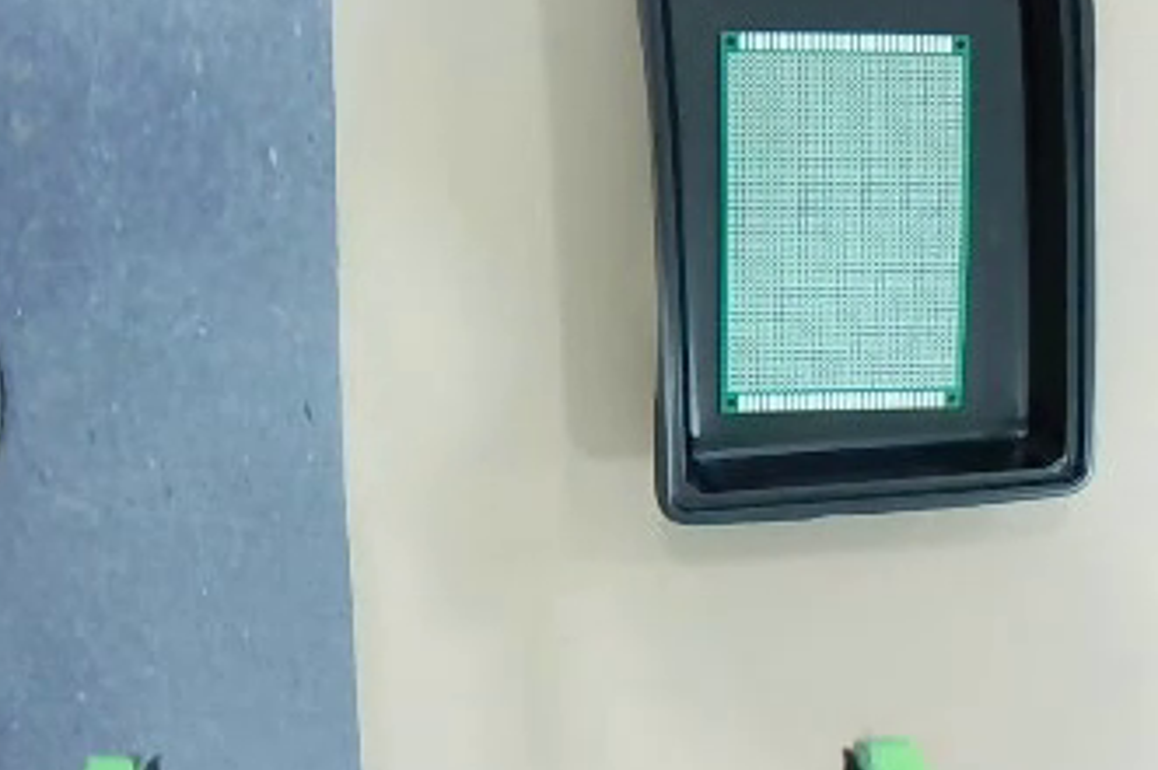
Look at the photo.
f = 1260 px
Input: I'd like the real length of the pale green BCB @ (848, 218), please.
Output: I'd say 0.12 m.
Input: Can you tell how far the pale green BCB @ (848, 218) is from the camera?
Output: Estimated at 0.38 m.
